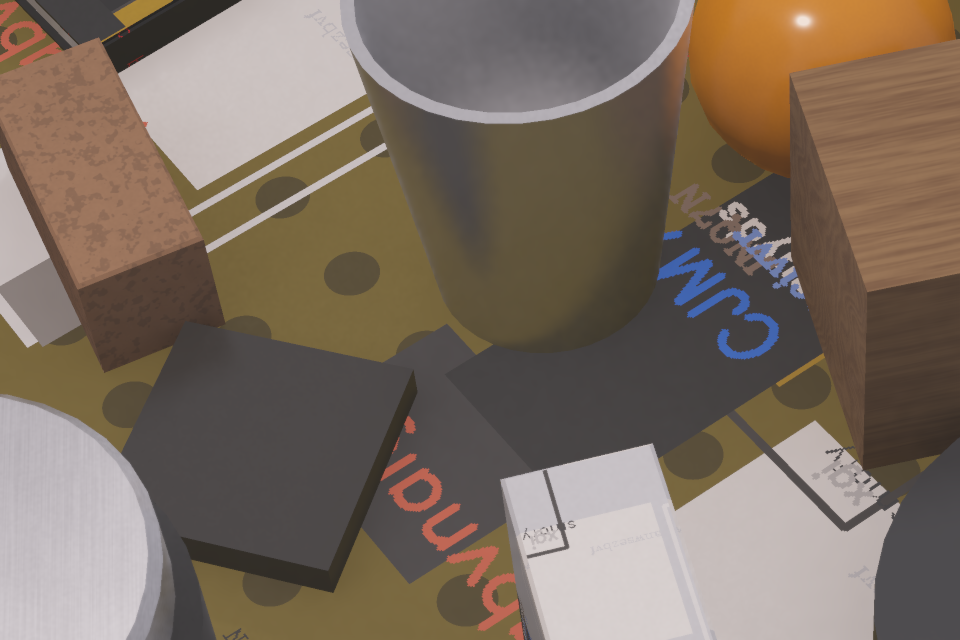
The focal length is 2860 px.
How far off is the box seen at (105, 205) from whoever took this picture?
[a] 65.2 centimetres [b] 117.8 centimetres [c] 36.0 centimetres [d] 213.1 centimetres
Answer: a
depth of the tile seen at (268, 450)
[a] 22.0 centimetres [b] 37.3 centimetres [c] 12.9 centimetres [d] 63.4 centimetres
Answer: d
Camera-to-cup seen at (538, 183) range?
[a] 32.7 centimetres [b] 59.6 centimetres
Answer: b
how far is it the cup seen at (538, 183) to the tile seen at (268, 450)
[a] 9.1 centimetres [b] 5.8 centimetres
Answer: a
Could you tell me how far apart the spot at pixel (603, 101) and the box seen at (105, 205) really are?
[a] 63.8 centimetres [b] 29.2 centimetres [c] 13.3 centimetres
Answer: c
